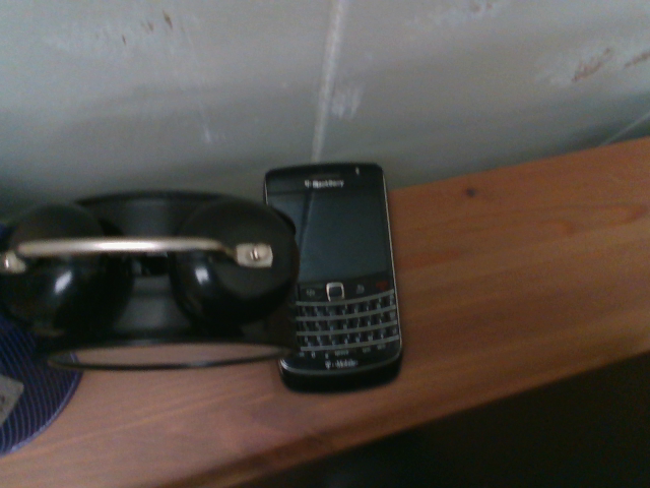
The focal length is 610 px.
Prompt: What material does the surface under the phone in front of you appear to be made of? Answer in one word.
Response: Wood

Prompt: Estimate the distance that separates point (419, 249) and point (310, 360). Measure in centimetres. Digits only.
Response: 8.5

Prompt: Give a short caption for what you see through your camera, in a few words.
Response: BlackBerry phone resting on a ledge

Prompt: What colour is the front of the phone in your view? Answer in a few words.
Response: Black

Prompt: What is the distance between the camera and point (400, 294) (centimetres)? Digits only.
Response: 33.2

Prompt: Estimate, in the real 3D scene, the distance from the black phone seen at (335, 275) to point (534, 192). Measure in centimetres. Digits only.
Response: 12.5

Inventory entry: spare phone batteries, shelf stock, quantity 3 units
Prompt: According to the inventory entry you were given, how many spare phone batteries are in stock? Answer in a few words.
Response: 3 units

